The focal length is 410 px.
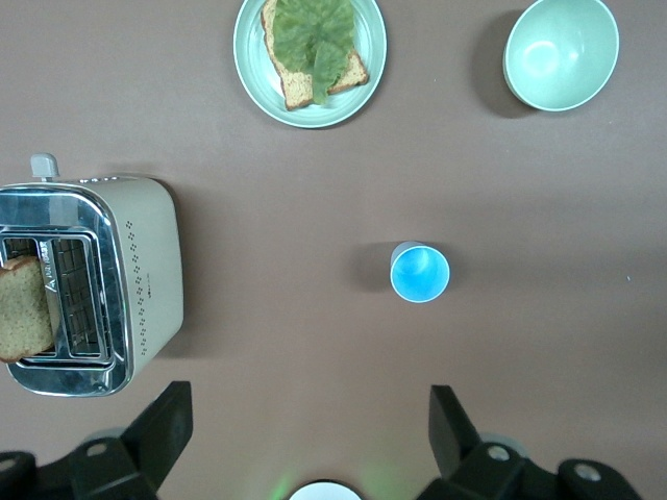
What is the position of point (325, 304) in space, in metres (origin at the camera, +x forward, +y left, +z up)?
(0.630, 0.017, -0.078)

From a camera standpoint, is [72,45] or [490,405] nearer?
[72,45]

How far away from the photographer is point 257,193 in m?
0.591

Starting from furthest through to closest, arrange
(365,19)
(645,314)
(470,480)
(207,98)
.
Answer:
(645,314) > (207,98) > (365,19) > (470,480)

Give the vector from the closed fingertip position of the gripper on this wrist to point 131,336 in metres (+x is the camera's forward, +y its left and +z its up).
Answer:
(0.302, 0.228, -0.034)

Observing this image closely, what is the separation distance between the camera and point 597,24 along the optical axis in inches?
19.61

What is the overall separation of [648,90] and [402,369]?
20.86 inches

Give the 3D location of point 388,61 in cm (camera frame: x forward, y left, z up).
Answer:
(54.6, -7.0, 26.1)

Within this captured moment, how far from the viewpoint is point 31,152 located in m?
0.582

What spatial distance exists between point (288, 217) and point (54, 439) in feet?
1.878

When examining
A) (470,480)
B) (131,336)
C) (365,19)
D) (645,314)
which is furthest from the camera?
(645,314)

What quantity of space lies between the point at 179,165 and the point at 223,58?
16.0 cm

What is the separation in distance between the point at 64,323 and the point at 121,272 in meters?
0.098

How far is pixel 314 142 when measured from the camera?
57.3 centimetres

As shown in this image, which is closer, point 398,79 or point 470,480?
point 470,480

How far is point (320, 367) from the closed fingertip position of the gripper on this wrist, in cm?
50.6

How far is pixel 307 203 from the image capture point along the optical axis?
594mm

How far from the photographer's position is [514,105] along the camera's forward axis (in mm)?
555

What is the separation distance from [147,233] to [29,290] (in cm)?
13.5

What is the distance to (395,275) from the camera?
573 millimetres

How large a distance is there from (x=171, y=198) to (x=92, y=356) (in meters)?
0.243

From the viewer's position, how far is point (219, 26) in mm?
540

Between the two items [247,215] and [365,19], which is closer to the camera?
[365,19]

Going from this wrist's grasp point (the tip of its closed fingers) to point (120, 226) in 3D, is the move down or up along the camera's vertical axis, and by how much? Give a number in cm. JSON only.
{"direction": "up", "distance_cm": 9.3}

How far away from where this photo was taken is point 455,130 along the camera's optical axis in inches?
22.22

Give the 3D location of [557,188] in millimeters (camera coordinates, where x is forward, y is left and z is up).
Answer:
(579, -318, 96)

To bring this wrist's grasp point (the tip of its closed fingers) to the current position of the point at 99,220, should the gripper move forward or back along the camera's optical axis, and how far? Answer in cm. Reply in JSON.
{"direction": "forward", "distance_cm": 26.0}
